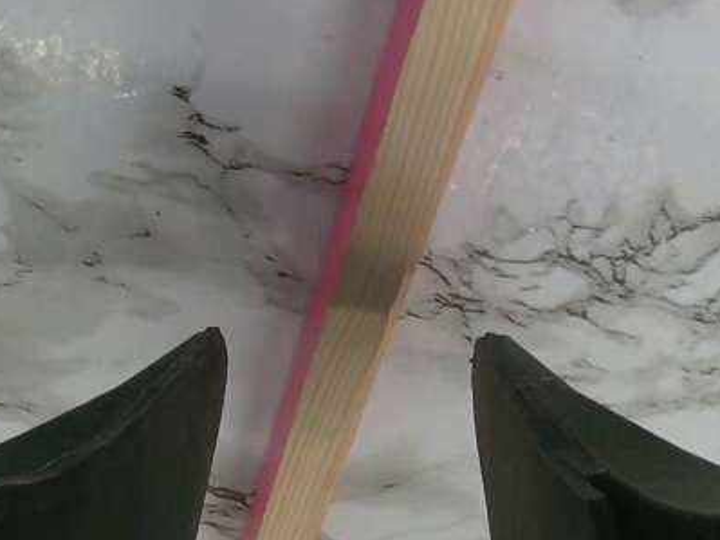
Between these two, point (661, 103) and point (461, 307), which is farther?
point (461, 307)

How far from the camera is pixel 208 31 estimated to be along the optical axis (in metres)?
0.14

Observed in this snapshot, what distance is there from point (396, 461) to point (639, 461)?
0.462 ft

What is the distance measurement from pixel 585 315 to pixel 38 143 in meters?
0.14

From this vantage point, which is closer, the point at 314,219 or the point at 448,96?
the point at 448,96

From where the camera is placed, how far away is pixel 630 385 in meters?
0.21

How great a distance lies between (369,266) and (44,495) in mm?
99

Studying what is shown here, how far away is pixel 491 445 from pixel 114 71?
4.06 inches

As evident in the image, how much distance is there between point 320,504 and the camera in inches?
7.80

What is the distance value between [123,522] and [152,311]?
0.09 meters

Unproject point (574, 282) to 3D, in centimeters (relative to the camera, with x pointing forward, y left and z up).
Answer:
(18.5, -5.7, -0.3)

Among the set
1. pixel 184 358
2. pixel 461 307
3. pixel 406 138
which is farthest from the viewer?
pixel 461 307

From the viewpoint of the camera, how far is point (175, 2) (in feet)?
0.45

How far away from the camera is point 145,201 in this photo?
15.9cm

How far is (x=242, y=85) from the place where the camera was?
0.482ft

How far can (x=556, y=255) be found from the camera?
7.06 inches

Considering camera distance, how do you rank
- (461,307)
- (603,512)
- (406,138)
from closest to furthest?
1. (603,512)
2. (406,138)
3. (461,307)

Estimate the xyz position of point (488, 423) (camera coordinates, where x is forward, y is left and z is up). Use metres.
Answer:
(0.130, -0.024, -0.028)

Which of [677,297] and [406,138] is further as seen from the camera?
[677,297]

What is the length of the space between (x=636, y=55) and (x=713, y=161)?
3.7cm

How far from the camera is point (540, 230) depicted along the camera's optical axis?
6.87 inches

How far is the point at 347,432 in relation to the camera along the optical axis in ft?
0.61

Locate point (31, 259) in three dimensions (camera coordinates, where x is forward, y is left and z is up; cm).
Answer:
(16.3, 7.5, 0.3)
